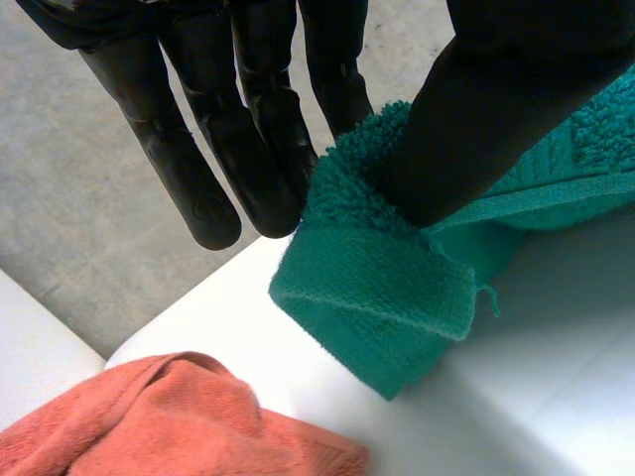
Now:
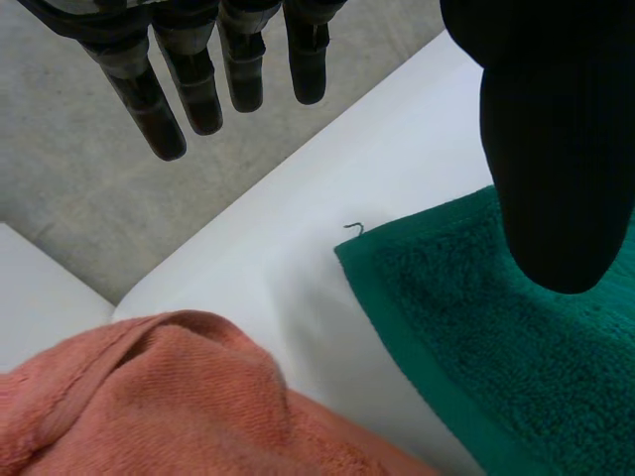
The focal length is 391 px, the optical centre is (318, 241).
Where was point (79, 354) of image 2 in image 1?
[120, 378]
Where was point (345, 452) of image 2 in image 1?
[297, 440]
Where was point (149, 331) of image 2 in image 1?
[167, 363]
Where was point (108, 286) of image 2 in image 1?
[101, 341]
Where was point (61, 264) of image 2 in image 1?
[60, 321]
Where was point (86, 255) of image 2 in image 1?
[84, 313]
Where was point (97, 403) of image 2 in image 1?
[138, 405]
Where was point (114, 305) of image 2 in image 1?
[105, 359]
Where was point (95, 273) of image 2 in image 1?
[90, 329]
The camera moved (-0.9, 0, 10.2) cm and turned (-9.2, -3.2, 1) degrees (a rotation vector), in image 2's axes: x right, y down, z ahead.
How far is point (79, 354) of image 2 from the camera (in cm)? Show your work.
Match in image 1: (120, 378)
Lens distortion: small
Corrected for the turn = (120, 378) rotated by (9.2, 3.2, -1) degrees = (156, 311)
Shift in x = 156 - 79 = 77 px
Pixels from centre = 156 - 318 = -162 px
Depth = (focal length · move right - pixels from centre · move ahead) / shift = (391 · (-0.9) - (-162) · 10.2) / 77 = (-351.9 - (-1652.4)) / 77 = 1300.5 / 77 = 16.9 cm
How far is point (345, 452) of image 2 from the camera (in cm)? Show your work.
Match in image 1: (297, 440)
Lens distortion: small
Corrected for the turn = (297, 440) rotated by (9.2, 3.2, -1) degrees = (322, 366)
Shift in y = 366 - 452 = -86 px
Pixels from centre = 366 - 241 = 125 px
Depth = (focal length · move down - pixels from centre · move ahead) / shift = (391 · 0 - 125 · 10.2) / (-86) = (0 - 1275) / (-86) = -1275 / (-86) = 14.8 cm
